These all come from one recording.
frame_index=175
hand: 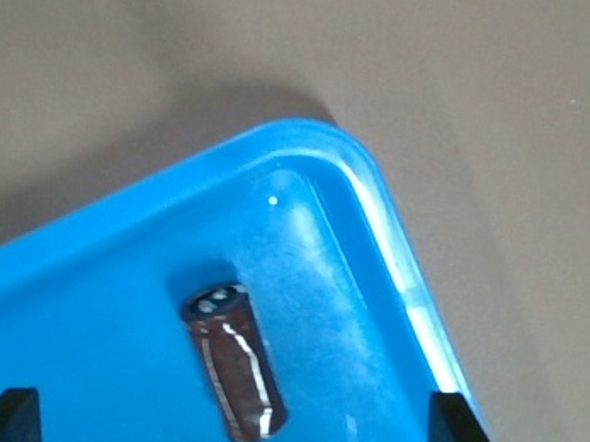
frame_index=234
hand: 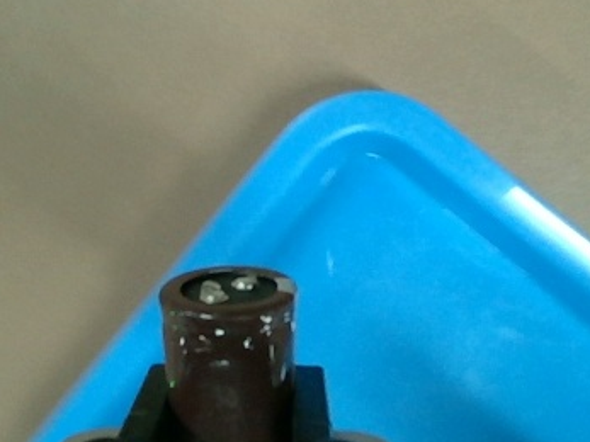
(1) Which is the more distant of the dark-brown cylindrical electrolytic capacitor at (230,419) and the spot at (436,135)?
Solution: The spot at (436,135)
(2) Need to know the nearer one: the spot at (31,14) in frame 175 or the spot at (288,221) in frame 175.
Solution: The spot at (31,14) in frame 175
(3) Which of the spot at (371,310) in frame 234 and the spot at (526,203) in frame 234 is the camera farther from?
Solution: The spot at (371,310) in frame 234
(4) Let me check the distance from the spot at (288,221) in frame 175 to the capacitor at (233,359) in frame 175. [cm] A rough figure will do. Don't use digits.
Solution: Six centimetres
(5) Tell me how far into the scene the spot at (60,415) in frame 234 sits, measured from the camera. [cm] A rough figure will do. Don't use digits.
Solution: Twenty-five centimetres
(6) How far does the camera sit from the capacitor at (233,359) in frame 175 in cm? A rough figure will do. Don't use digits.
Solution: Twenty-six centimetres
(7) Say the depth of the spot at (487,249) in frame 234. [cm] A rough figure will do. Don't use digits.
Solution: Twenty-six centimetres
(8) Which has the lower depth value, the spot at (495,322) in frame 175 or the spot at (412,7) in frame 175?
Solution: The spot at (412,7) in frame 175
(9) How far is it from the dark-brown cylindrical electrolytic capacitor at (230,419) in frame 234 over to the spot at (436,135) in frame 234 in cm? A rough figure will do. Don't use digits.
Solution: Twelve centimetres
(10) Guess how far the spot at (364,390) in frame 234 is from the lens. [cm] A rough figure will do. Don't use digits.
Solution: Twenty-seven centimetres
